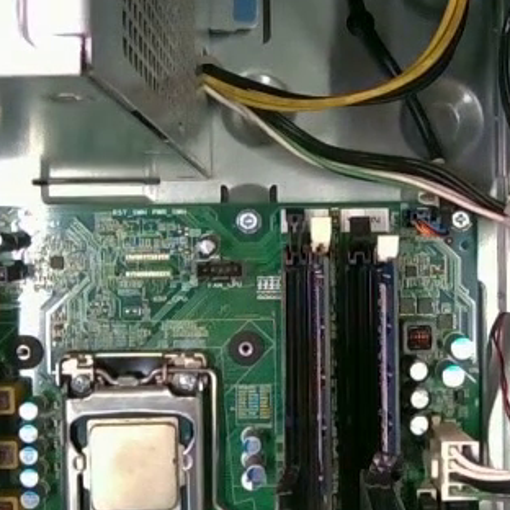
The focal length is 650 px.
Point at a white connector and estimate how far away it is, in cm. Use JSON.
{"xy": [450, 442], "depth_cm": 20.1}
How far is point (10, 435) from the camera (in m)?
0.22
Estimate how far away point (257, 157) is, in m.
0.23
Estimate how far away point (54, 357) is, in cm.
21.9
